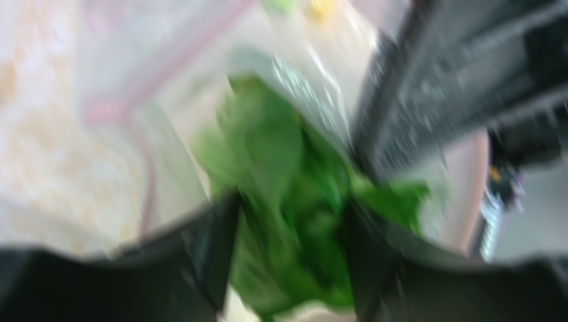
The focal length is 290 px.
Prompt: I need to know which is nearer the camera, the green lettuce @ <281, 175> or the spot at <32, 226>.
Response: The green lettuce @ <281, 175>.

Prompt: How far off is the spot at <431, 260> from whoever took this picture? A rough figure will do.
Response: 63mm.

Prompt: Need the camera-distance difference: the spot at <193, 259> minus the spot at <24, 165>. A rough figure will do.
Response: -189mm.

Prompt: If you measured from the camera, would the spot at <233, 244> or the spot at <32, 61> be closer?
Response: The spot at <233, 244>.

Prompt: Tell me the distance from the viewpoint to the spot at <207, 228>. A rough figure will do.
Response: 96mm.

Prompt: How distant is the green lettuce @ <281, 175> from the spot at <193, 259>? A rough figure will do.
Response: 54mm.

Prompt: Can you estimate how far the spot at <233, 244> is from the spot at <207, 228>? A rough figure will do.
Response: 41mm.

